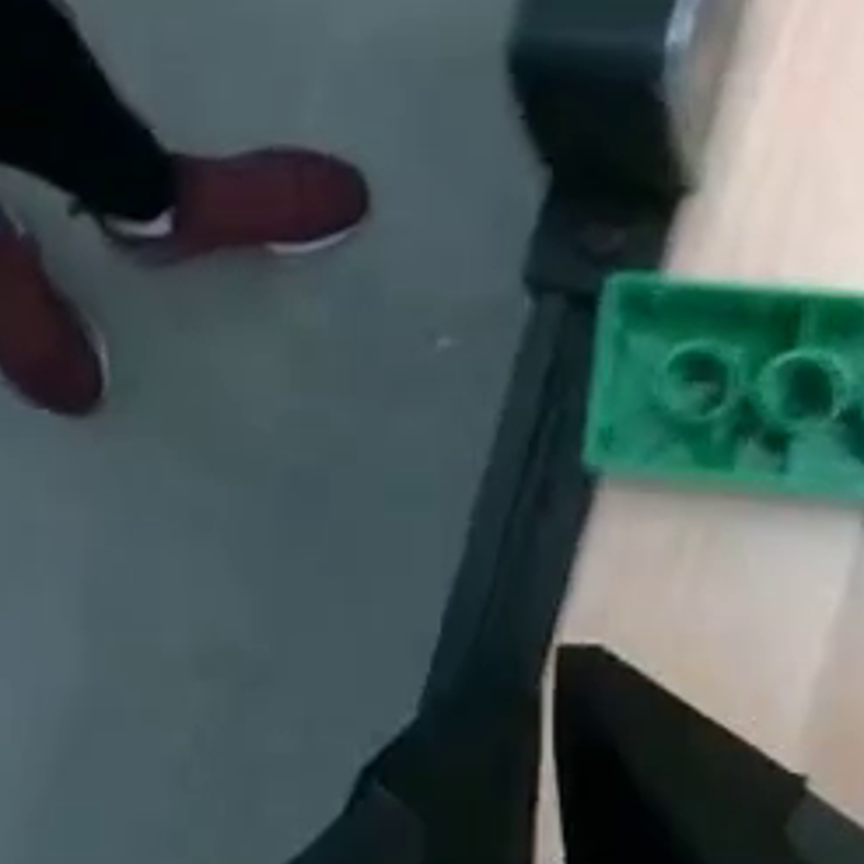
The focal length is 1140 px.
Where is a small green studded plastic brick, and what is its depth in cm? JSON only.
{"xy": [802, 397], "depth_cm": 17.7}
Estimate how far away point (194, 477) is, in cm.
108.4
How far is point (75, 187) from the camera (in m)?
0.965
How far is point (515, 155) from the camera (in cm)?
105.6
